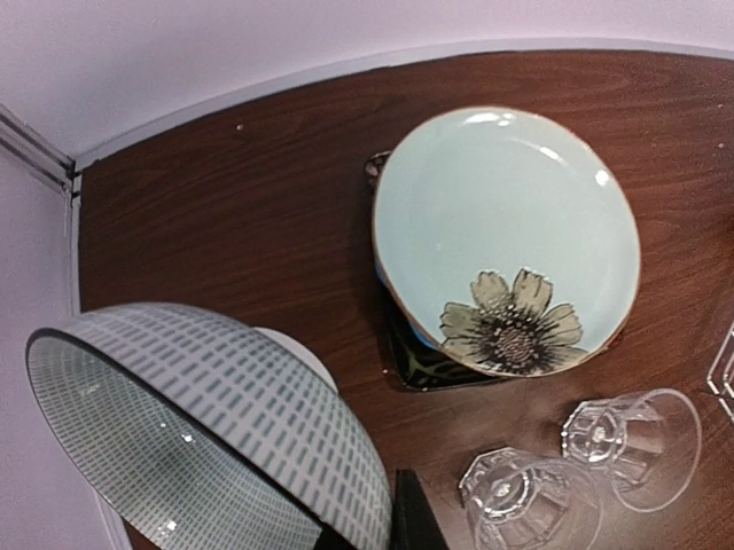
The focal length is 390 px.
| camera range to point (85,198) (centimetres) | 33.2 |
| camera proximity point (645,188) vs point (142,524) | point (142,524) |
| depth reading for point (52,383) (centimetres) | 8.3 |
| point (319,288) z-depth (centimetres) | 30.5 |
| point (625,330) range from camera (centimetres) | 29.3 |
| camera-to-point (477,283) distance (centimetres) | 24.8 |
